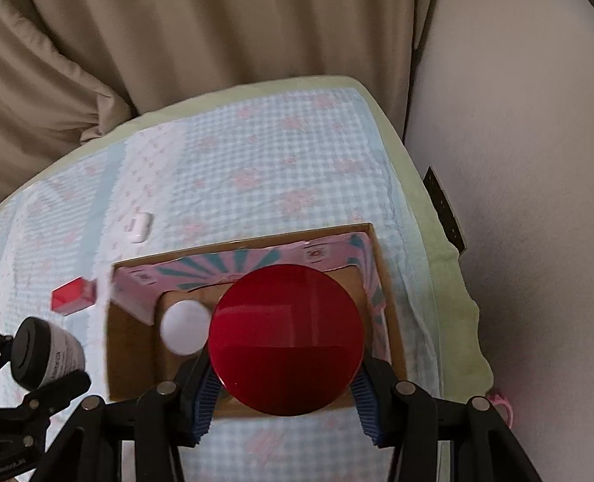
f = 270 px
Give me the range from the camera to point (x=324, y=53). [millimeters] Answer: 596mm
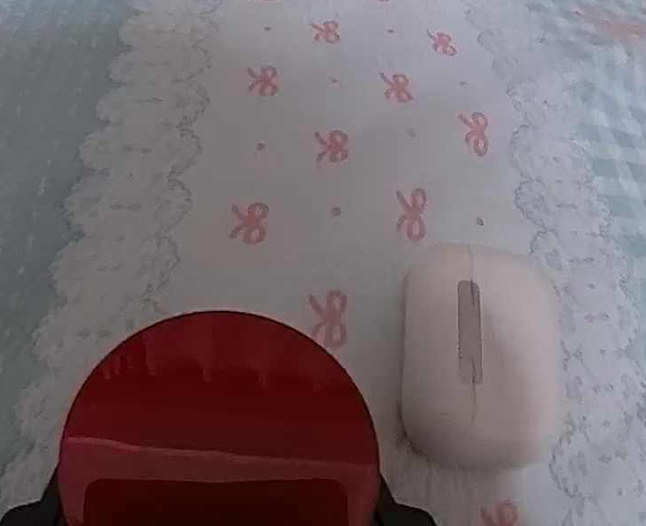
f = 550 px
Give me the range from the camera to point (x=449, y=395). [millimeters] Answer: 126mm
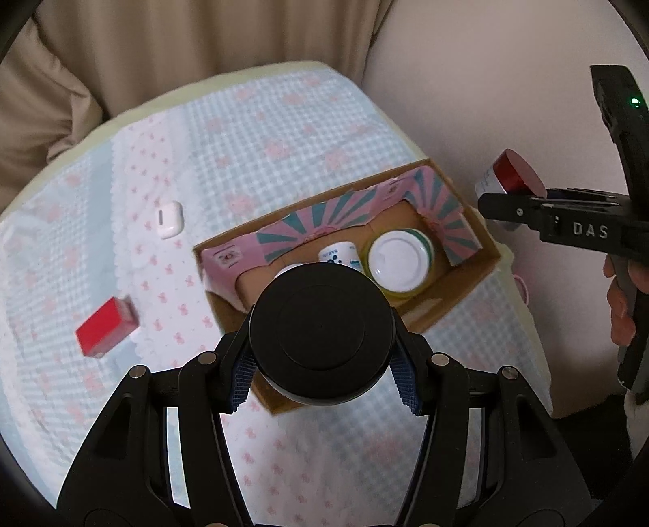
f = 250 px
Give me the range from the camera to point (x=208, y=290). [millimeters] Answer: 200mm
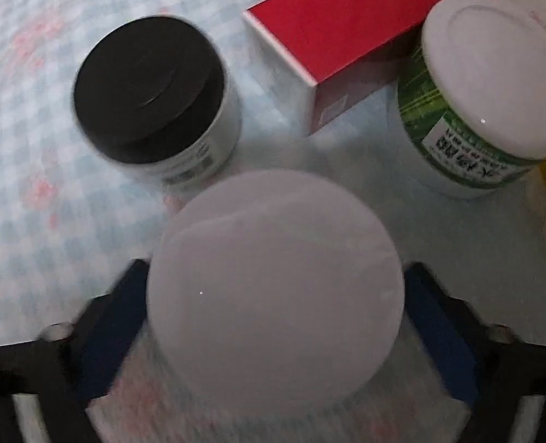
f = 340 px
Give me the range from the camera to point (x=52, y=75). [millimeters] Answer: 140mm
